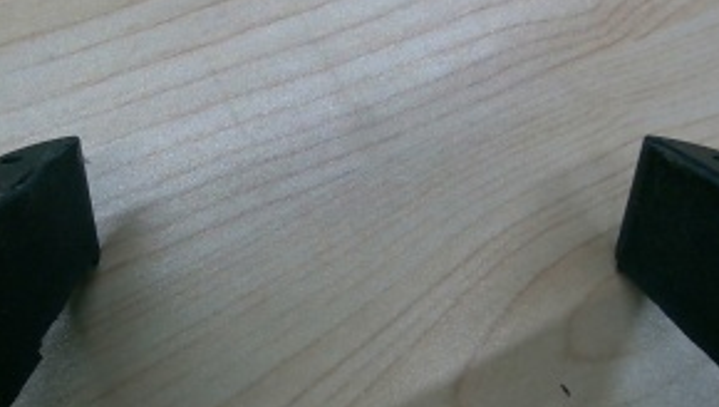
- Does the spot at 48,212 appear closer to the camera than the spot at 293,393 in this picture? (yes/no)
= Yes
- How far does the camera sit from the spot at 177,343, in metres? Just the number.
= 0.092
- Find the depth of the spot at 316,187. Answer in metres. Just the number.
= 0.103
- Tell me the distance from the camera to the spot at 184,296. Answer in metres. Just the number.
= 0.095
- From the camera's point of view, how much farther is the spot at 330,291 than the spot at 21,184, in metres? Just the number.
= 0.032
